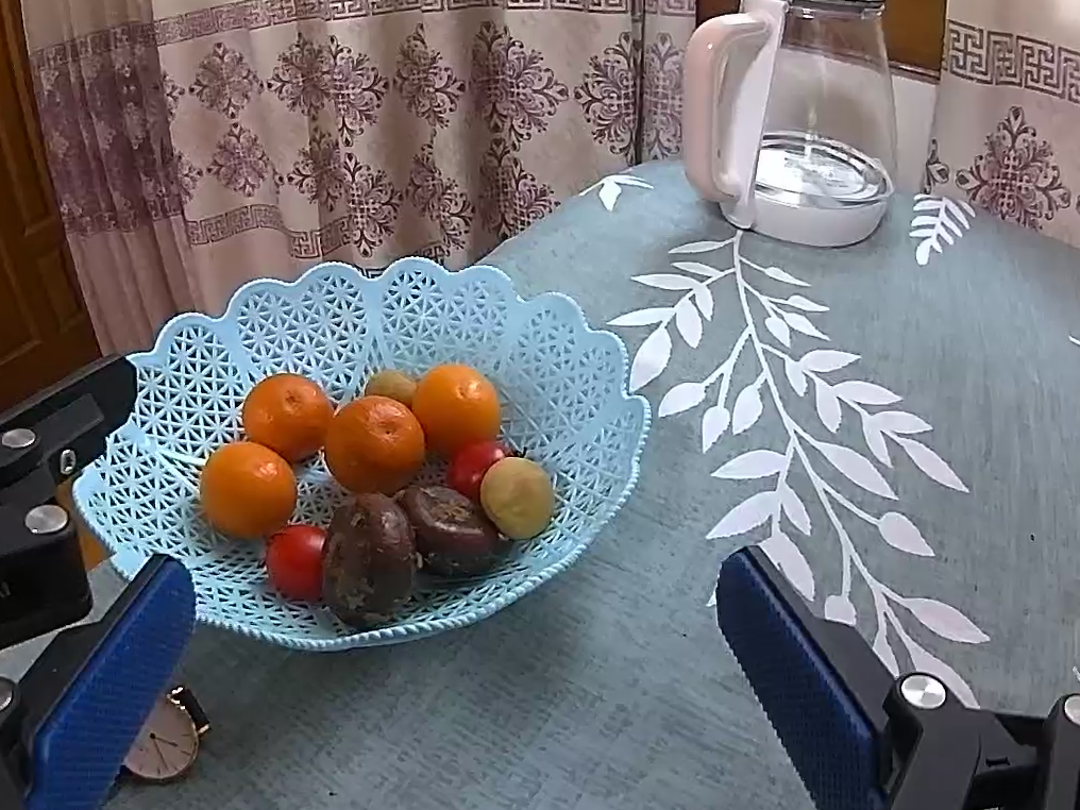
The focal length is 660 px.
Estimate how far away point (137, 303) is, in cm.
140.4
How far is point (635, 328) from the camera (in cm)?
34.8
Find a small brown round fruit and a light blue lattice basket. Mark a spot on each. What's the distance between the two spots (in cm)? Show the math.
Small brown round fruit: pixel (517, 495), depth ≈ 22.5 cm
Light blue lattice basket: pixel (340, 323), depth ≈ 32.9 cm
Gap in the image plane ≈ 10.4 cm
Depth gap = 32.9 − 22.5 = 10.4 cm
Straight-line distance = √(gap in the image plane² + depth gap²) = √(10.4² + 10.4²) = 14.7 cm
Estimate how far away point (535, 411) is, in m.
0.286
